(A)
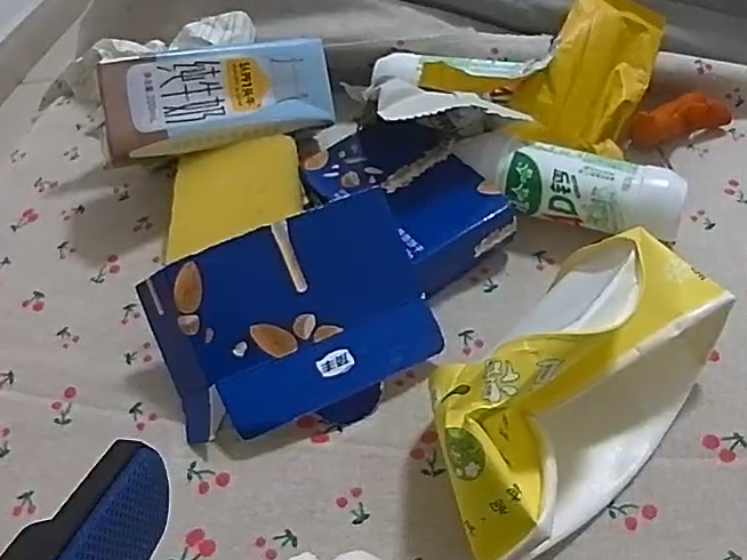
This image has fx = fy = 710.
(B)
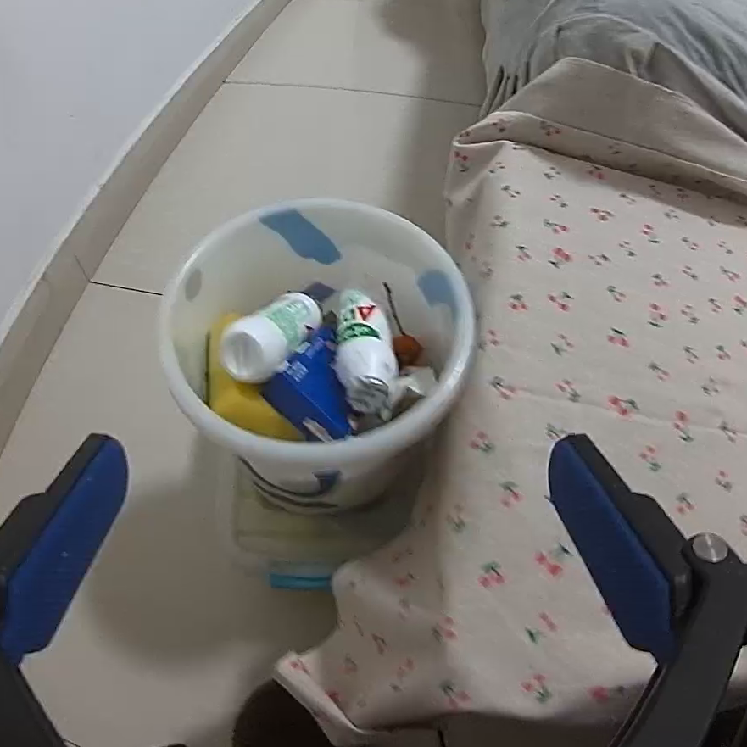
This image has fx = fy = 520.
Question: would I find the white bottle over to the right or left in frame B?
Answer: left

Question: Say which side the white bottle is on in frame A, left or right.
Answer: right

